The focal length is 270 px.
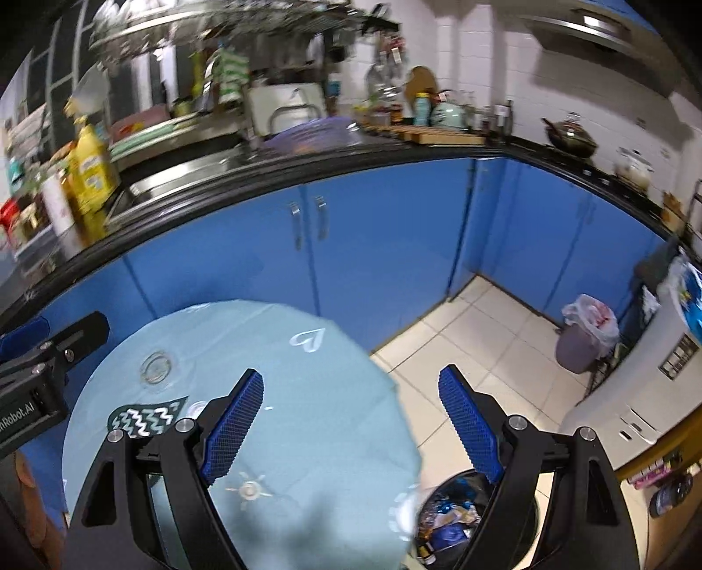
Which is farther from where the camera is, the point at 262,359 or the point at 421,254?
the point at 421,254

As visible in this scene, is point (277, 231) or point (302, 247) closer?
point (277, 231)

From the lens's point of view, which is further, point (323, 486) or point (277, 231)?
point (277, 231)

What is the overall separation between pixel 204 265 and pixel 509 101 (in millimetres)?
1817

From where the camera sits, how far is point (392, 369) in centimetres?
101.7

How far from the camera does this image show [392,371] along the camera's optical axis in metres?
1.014

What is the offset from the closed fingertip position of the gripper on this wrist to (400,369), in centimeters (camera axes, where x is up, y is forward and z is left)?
(-24.2, 88.8, -19.2)

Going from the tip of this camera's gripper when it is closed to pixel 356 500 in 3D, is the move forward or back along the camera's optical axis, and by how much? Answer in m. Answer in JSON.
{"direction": "forward", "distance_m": 0.085}

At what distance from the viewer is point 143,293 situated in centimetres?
37.8

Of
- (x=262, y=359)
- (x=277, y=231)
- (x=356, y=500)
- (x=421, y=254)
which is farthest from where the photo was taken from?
(x=421, y=254)

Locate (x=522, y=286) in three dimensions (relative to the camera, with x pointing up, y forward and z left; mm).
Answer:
(61, 1231, -917)

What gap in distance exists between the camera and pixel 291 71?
28.85 inches

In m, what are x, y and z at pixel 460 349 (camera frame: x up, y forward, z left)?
(-0.222, 1.078, -0.468)

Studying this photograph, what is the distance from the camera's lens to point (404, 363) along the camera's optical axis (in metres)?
1.036

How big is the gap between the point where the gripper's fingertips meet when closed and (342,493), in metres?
0.186

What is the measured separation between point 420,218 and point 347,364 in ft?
1.991

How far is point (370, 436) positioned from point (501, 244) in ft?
4.320

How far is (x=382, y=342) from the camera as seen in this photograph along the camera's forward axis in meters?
1.081

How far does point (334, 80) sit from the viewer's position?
81.9 centimetres

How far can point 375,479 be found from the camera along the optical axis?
0.761ft

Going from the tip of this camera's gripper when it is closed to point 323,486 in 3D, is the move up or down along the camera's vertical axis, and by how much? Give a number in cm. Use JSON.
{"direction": "down", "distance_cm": 15.6}

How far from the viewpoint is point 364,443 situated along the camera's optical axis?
0.868 feet

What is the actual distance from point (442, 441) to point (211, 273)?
0.840m

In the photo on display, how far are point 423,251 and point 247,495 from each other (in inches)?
34.52

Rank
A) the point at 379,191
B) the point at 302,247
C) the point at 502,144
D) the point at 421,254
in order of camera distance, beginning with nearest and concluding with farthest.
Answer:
1. the point at 302,247
2. the point at 379,191
3. the point at 421,254
4. the point at 502,144

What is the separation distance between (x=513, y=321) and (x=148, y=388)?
56.55 inches

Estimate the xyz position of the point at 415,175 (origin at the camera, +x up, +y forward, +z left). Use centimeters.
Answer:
(34.4, 68.6, -18.2)
